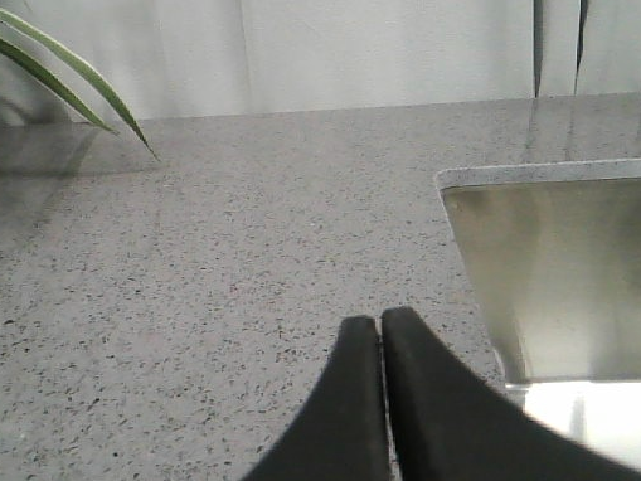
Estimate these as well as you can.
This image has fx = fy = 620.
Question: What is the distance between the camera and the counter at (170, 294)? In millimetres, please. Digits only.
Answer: 326

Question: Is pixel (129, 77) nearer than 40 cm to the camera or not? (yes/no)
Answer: No.

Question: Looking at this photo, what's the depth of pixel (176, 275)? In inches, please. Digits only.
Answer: 13.5

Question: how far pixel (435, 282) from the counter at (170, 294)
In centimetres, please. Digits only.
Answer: 13.7

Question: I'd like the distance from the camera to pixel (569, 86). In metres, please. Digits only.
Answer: 0.587

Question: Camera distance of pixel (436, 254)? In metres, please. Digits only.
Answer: 0.344

